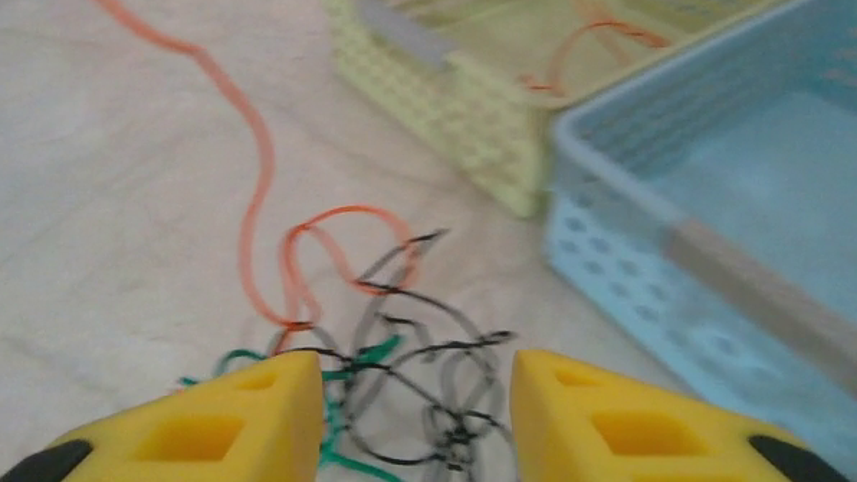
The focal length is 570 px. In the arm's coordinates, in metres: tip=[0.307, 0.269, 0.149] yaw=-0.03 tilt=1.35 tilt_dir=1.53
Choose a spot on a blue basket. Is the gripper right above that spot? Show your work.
Blue basket: pixel (712, 209)
Where the gripper would land: below the picture
Gap right in the picture: about 0.172 m
Gap up in the picture: about 0.177 m
Picture right, in the arm's axes = (cos(yaw), sin(yaw)) = (cos(-0.03), sin(-0.03)) = (1.000, -0.030)
Picture up, in the arm's axes = (-sin(yaw), cos(yaw)) = (0.030, 1.000)
Move = gap right * picture right + gap up * picture up = 0.172 * (1.000, -0.030) + 0.177 * (0.030, 1.000) = (0.177, 0.172) m
New position = tip + move = (0.307, 0.269) + (0.177, 0.172) = (0.484, 0.441) m
Distance to move = sqrt(0.177^2 + 0.172^2) = 0.247 m
Lined up (within 0.02 m)? 0.247 >= 0.02, so no
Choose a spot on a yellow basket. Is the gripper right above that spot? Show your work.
Yellow basket: pixel (460, 10)
Where the gripper would land: below the picture
Gap right in the picture: about 0.045 m
Gap up in the picture: about 0.394 m
Picture right, in the arm's axes = (cos(yaw), sin(yaw)) = (cos(-0.03), sin(-0.03)) = (1.000, -0.030)
Picture up, in the arm's axes = (-sin(yaw), cos(yaw)) = (0.030, 1.000)
Move = gap right * picture right + gap up * picture up = 0.045 * (1.000, -0.030) + 0.394 * (0.030, 1.000) = (0.057, 0.393) m
New position = tip + move = (0.307, 0.269) + (0.057, 0.393) = (0.364, 0.662) m
Distance to move = sqrt(0.057^2 + 0.393^2) = 0.397 m
Lined up (within 0.02 m)? 0.397 >= 0.02, so no
